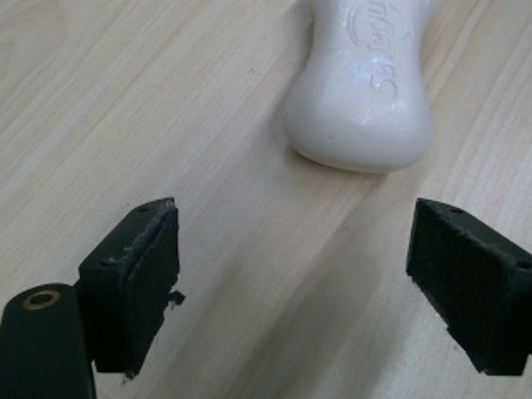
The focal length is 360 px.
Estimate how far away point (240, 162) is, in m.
0.144
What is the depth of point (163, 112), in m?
0.152
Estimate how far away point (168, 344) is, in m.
0.125
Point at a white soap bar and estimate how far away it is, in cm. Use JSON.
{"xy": [356, 107], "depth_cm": 11.6}
